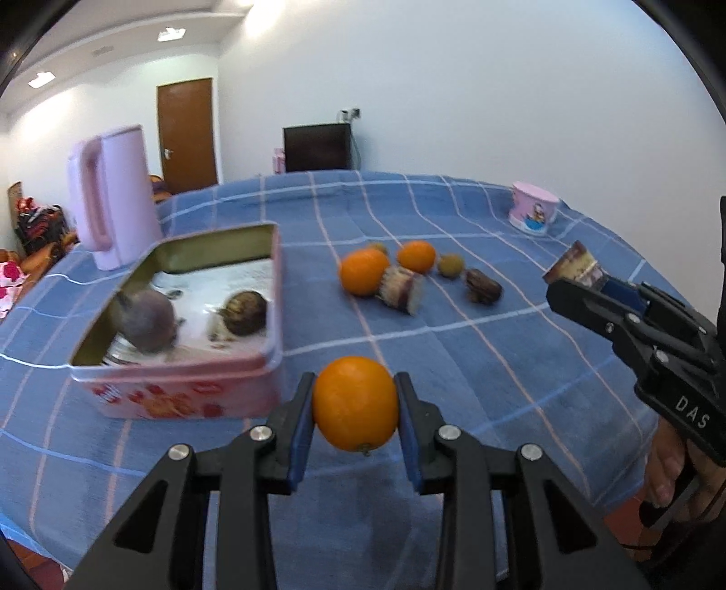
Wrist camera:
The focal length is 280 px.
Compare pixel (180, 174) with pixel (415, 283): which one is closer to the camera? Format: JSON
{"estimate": "pixel (415, 283)"}

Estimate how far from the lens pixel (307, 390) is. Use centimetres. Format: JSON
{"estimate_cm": 10.1}

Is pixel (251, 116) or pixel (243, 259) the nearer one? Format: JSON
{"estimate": "pixel (243, 259)"}

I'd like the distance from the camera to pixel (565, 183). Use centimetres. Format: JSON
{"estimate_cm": 81.0}

